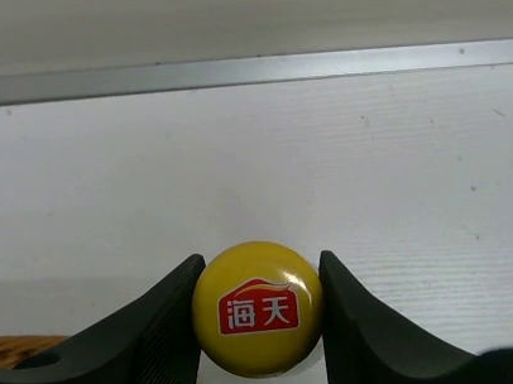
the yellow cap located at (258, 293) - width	3.0 centimeters
